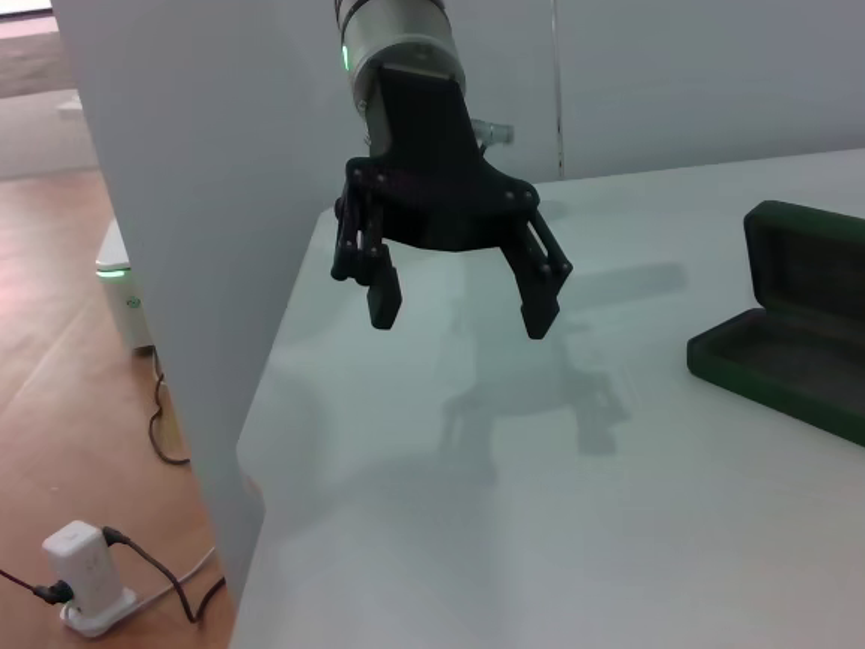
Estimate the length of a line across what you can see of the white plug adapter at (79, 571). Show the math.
Actual size ≈ 16.4 cm
Endpoints: (58, 531), (109, 627)
Apparent size = √((109 − 58)² + (627 − 531)²) = 109 px
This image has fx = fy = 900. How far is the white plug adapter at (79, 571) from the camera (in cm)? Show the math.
Distance = focal length × actual size ÷ apparent size = 900 × 16.4 ÷ 109 = 135.4 cm
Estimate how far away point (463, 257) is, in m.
0.641
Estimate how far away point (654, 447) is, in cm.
43.5
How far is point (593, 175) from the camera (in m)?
0.799
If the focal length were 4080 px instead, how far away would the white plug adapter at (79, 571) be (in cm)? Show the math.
Distance = focal length × actual size ÷ apparent size = 4080 × 16.4 ÷ 109 = 613.9 cm
